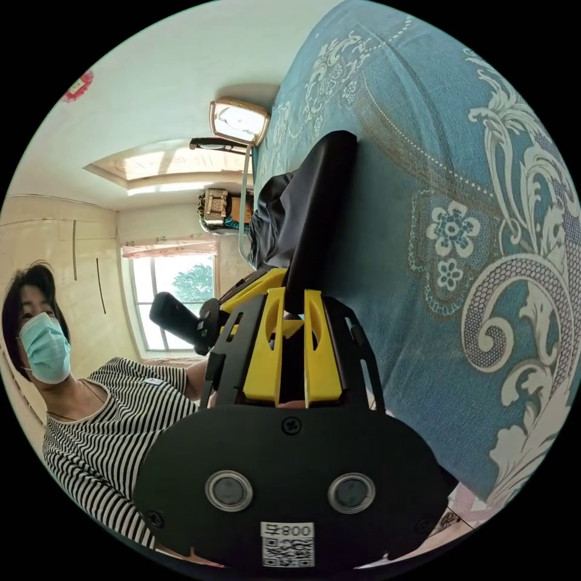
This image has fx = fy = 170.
Camera distance of pixel (x=438, y=295)?

106 millimetres

Tell me the distance from the viewpoint to pixel (x=268, y=192).

548 millimetres

Which sits in front relative to the camera, pixel (x=302, y=148) or pixel (x=369, y=168)?

pixel (x=369, y=168)

Compute the norm of the vector from pixel (x=268, y=192) to pixel (x=302, y=148).

213 millimetres

How far away from the viewer does pixel (x=142, y=344) sit?

3848 millimetres

